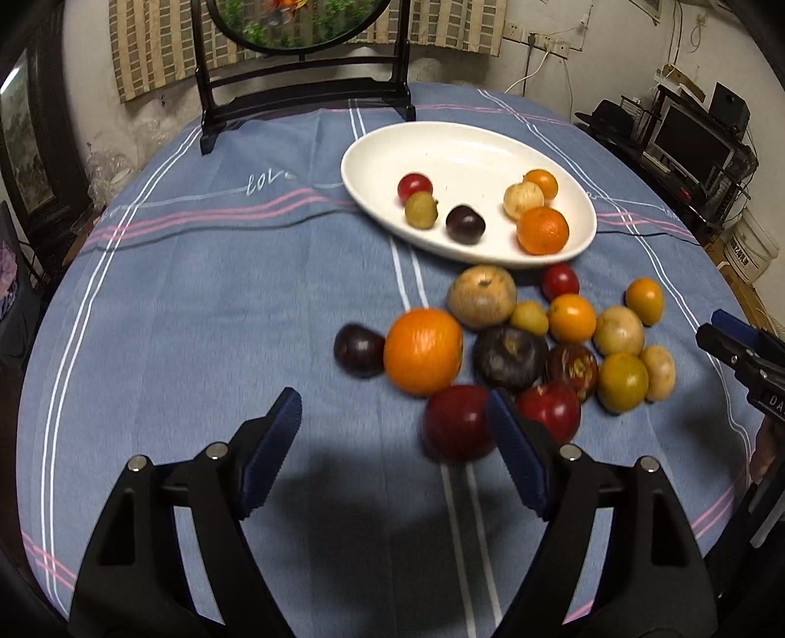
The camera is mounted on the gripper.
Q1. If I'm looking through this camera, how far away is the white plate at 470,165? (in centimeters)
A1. 31.8 cm

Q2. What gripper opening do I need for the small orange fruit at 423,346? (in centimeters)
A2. 3.9 cm

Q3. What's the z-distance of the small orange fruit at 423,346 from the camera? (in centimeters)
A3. 14.0 cm

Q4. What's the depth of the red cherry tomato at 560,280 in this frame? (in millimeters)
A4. 194 mm

